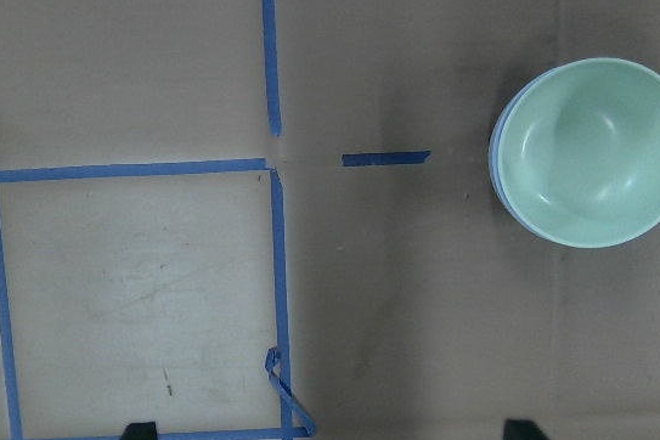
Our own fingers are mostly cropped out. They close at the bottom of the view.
Q: Current distance from fingertips to the green bowl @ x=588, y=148 (centimetres)?
A: Around 39.9 cm, I'd say.
